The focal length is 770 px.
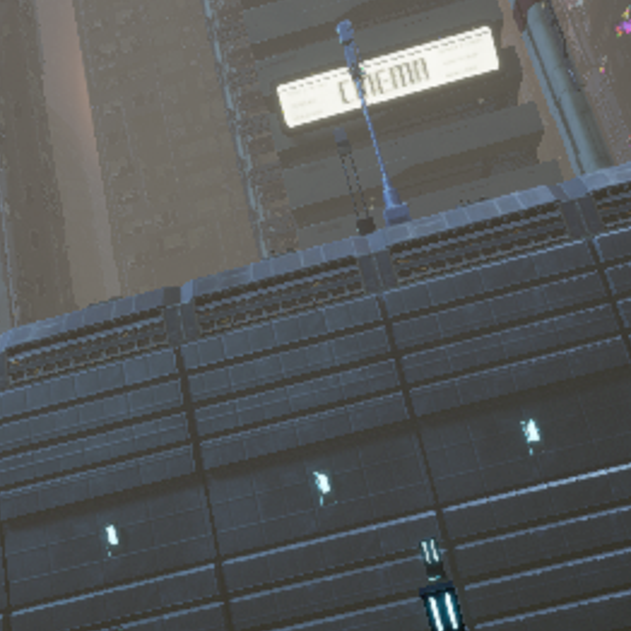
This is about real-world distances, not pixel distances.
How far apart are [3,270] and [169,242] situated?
24888 millimetres

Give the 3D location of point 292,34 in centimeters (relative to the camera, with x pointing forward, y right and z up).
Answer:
(3722, -117, 1400)

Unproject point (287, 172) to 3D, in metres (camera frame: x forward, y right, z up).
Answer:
(35.50, -1.33, 6.79)

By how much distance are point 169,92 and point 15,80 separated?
21.4m

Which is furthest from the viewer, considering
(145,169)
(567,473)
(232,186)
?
(145,169)

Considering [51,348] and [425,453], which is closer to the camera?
[425,453]

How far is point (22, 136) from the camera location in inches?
1872

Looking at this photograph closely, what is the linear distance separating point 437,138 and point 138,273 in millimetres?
36635

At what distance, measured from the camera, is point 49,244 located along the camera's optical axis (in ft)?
151

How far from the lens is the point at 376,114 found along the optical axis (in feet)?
117

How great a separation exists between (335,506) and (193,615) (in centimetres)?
463

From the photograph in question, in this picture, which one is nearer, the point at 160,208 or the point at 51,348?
the point at 51,348

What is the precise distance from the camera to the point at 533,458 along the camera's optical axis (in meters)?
20.7

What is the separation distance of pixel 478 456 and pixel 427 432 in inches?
56.7

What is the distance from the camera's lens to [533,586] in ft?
65.2

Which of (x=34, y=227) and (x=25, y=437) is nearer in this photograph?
(x=25, y=437)

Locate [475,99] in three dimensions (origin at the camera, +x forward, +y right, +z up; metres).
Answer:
(36.44, 7.63, 10.44)

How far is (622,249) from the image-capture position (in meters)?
21.3

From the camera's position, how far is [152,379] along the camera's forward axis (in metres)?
22.2

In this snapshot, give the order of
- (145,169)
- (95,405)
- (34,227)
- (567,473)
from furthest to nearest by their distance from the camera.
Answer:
1. (145,169)
2. (34,227)
3. (95,405)
4. (567,473)

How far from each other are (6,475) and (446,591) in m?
17.7

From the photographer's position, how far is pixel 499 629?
19757mm

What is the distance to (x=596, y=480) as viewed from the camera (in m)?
20.2
